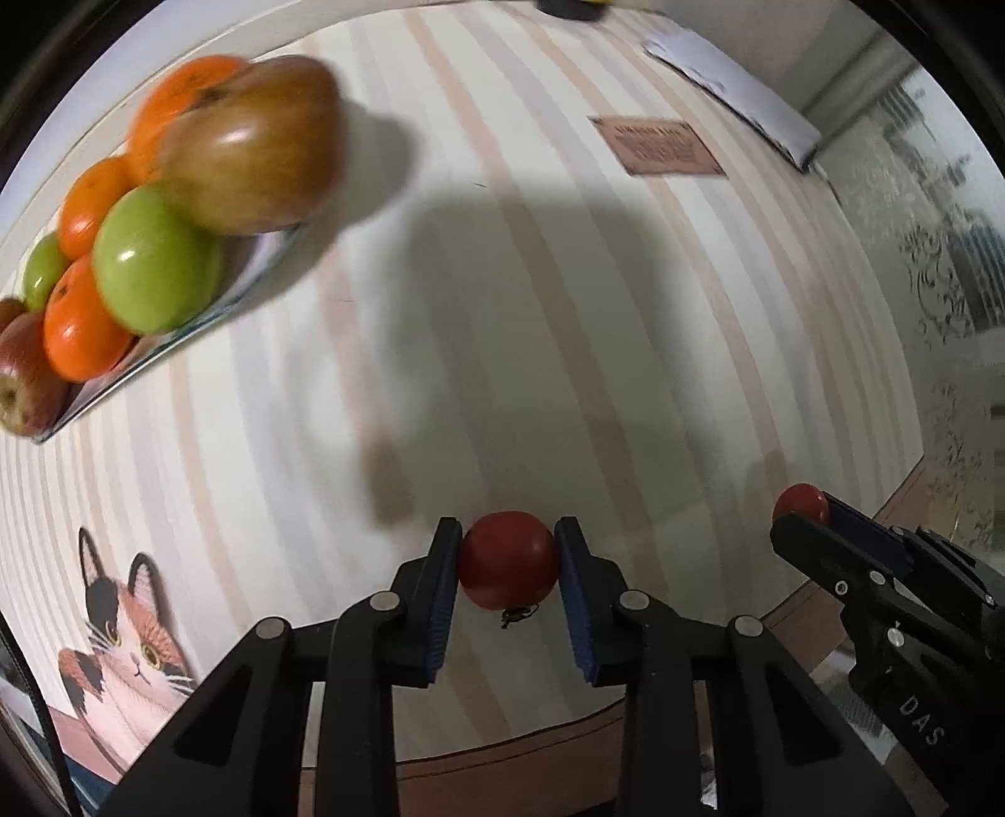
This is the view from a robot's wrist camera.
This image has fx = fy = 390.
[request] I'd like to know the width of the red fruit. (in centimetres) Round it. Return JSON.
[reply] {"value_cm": 3}
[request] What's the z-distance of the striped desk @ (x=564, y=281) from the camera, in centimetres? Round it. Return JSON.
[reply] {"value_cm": 15}
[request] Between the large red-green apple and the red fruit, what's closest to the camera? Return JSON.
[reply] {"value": "large red-green apple"}
